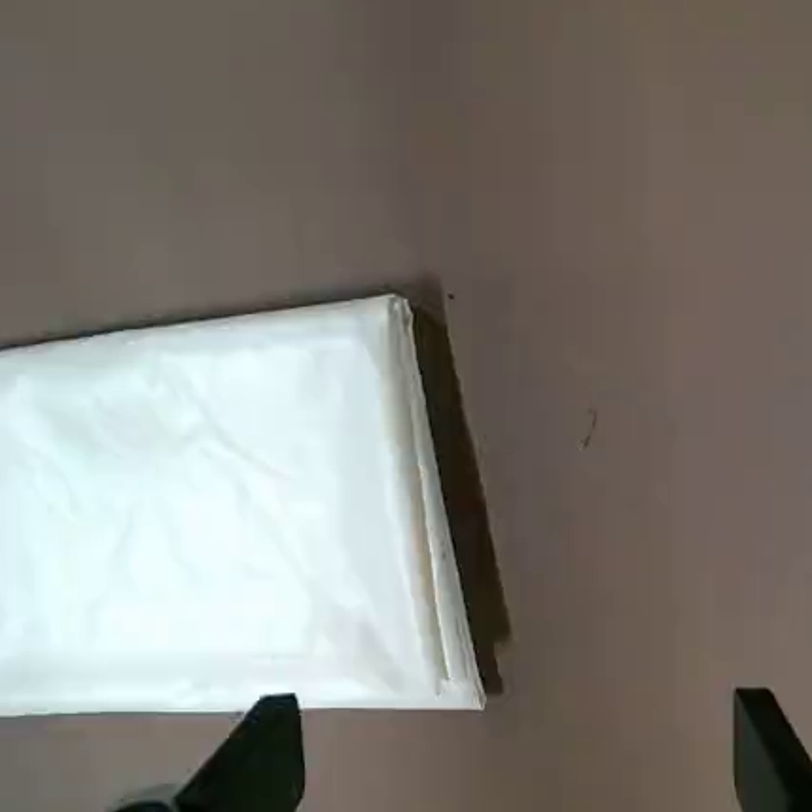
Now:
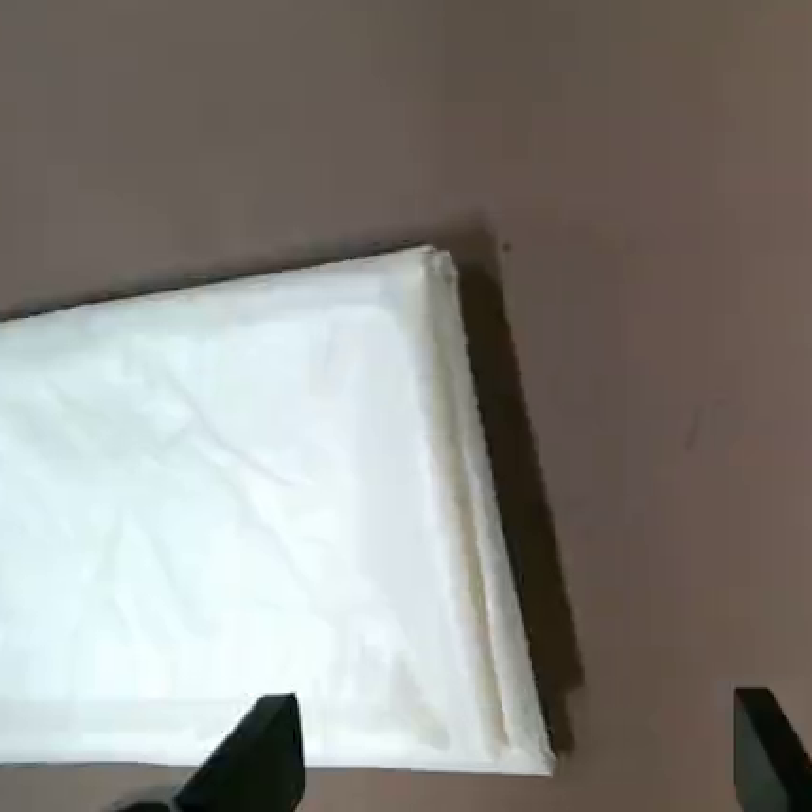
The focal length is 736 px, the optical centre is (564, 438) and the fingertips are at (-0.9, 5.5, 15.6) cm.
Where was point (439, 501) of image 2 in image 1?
[398, 499]
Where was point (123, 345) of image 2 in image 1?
[152, 363]
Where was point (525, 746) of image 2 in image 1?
[462, 689]
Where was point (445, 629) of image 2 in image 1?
[401, 598]
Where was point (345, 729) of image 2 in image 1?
[318, 678]
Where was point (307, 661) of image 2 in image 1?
[287, 624]
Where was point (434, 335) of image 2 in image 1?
[396, 365]
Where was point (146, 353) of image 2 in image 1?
[170, 370]
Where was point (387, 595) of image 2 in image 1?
[355, 568]
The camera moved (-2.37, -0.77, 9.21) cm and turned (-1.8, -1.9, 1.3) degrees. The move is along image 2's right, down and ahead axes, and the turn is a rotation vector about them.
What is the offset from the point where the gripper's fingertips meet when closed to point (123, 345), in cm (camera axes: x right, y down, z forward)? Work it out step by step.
Same point in image 1: (152, 363)
Lens distortion: small
With the camera's turn undone = (152, 363) rotated by (1.8, 1.9, -1.3) degrees = (180, 350)
Parallax in x = 180 - 123 = 57 px
Pixels from centre = 180 - 564 = -384 px
Depth = (focal length * move right - pixels from centre * move ahead) / parallax = (736 * (-2.37) - (-384) * 9.21) / 57 = (-1744.32 - (-3536.64)) / 57 = 1792.32 / 57 = 31.4 cm
Right of the camera: about -19.0 cm
Down from the camera: about -4.1 cm
Offset = (right, down, depth) - fingertips = (-19.0, -4.1, 31.4) - (-0.9, 5.5, 15.6) = (-18.1, -9.6, 15.8) cm
Would closing now pinch that exact spot? no
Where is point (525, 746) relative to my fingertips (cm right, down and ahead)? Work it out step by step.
Same point in image 1: (462, 689)
Lens distortion: small
With the camera's turn undone = (462, 689) rotated by (1.8, 1.9, -1.3) degrees = (493, 664)
Parallax in y = 664 - 746 = -82 px
Pixels from centre = 664 - 438 = 226 px
Depth = (focal length * move down - pixels from centre * move ahead) / parallax = (736 * (-0.77) - 226 * 9.21) / (-82) = (-566.72 - 2081.46) / (-82) = -2648.18 / (-82) = 32.3 cm
Right of the camera = (x - centre x) * depth / focal length = (525 - 564) * 32.3 / 736 = -1.7 cm
Down from the camera = (y - centre y) * depth / focal length = (746 - 438) * 32.3 / 736 = 13.5 cm
Offset = (right, down, depth) - fingertips = (-1.7, 13.5, 32.3) - (-0.9, 5.5, 15.6) = (-0.8, 8.0, 16.7) cm
Would closing now pinch that exact spot? no
